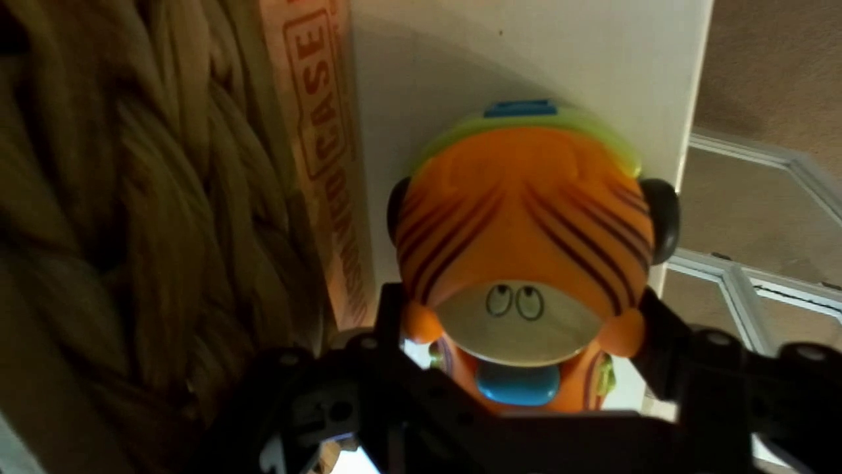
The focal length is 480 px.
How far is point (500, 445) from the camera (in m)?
0.08
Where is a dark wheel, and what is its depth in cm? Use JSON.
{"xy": [659, 191], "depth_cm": 15.3}
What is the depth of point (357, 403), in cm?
11.6
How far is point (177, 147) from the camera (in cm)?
9.3
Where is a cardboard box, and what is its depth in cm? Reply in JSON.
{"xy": [305, 24], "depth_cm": 14.0}
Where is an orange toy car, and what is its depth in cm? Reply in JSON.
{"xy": [533, 231], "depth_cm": 13.1}
